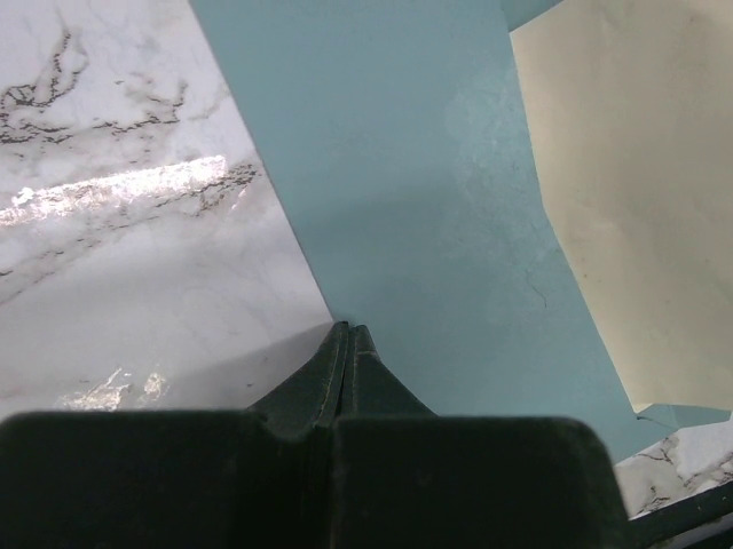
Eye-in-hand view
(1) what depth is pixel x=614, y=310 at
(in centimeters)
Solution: That's 17.1cm.
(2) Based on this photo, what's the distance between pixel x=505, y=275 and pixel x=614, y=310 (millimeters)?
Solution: Somewhere around 47mm.
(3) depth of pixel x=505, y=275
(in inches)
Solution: 6.4in, roughly.
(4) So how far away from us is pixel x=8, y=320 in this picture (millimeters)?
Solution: Roughly 129mm from the viewpoint.
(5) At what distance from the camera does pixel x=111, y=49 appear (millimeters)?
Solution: The depth is 127mm.
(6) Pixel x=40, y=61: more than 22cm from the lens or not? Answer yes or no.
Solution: no
